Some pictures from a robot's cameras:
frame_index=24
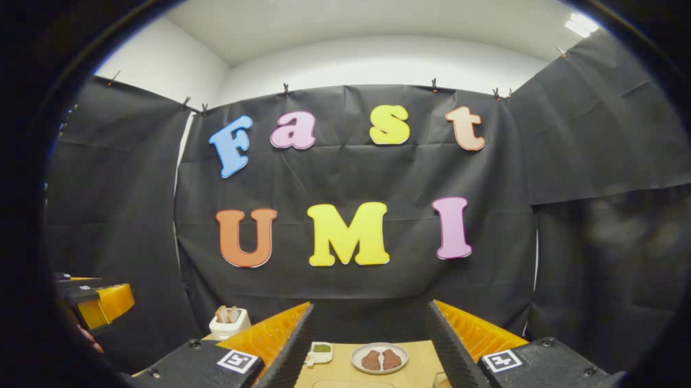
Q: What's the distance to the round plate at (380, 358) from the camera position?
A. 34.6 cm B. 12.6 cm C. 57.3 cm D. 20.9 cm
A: C.
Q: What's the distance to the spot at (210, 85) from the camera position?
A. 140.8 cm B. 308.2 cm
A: A.
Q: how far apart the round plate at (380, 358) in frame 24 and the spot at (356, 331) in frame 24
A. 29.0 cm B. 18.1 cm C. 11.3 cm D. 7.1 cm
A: A.
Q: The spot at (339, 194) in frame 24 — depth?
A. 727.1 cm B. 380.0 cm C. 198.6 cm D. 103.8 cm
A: D.
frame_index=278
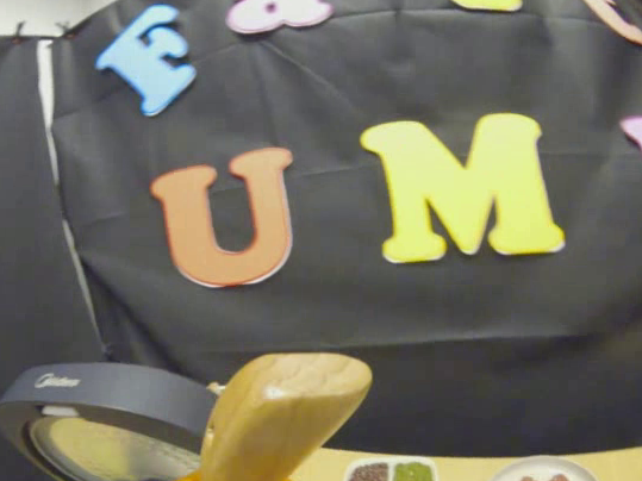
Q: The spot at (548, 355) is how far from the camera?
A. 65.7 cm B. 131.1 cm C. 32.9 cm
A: A.
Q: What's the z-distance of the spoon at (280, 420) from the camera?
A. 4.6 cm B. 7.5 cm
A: B.
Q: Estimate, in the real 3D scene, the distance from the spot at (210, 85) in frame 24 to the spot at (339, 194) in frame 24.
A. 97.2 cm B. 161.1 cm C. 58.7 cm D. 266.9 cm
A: B.
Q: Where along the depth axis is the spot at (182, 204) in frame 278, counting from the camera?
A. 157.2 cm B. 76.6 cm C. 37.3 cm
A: B.
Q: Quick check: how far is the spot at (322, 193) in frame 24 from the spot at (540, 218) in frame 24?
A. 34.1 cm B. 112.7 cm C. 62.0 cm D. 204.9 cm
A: B.
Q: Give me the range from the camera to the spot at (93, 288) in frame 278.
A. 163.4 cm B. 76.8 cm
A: B.
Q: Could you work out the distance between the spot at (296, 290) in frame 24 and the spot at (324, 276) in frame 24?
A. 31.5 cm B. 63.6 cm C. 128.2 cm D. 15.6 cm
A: D.
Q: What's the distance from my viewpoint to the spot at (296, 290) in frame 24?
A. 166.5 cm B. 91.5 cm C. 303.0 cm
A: B.
